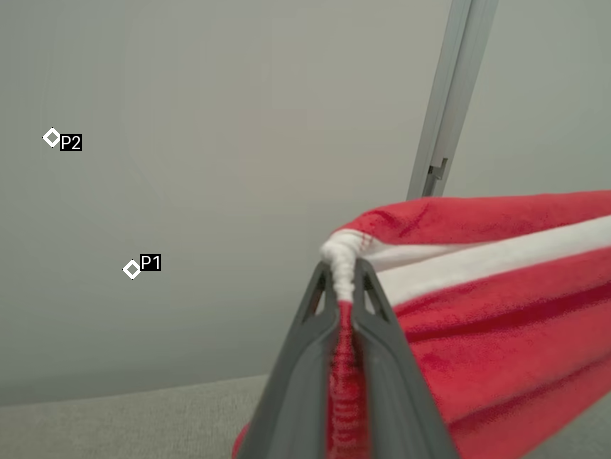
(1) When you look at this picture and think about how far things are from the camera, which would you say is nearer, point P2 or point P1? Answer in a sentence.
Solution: Between point P2 and point P1, the one that comes first in depth is point P2.
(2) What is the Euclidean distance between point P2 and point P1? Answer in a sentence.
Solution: In the real scene, point P2 and point P1 are separated by 17.5 cm, point to point.
